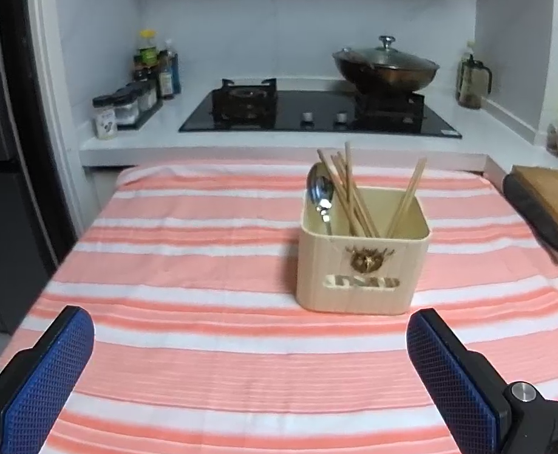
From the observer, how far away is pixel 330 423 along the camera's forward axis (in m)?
0.352

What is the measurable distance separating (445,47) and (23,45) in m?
1.355

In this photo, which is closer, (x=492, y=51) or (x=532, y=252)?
(x=532, y=252)

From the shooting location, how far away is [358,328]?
46.1 centimetres

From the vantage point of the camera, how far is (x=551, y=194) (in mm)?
598

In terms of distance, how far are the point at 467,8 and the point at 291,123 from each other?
0.878m

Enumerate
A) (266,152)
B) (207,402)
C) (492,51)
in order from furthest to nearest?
(492,51) > (266,152) > (207,402)

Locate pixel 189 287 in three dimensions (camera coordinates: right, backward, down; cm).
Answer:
(-12.6, -52.1, 8.7)

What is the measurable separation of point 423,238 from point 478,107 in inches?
39.40

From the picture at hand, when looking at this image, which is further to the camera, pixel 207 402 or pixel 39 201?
pixel 39 201

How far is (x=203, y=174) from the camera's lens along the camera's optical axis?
0.803m

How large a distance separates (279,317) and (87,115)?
752 millimetres

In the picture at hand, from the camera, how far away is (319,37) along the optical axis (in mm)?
1207

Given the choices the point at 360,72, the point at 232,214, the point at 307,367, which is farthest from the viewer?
the point at 360,72

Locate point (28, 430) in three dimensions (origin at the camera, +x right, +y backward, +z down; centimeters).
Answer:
(-5.6, -6.3, 4.9)

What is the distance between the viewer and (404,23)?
1158 millimetres

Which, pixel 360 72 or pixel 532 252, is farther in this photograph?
pixel 360 72

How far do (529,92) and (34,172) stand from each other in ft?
4.569

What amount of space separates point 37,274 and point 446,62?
1.609 metres

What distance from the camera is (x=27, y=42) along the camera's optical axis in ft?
2.026

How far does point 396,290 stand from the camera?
454 millimetres

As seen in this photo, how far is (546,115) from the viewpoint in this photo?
830mm

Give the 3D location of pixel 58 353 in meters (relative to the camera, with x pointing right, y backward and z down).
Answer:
(-0.057, -0.082, 0.034)
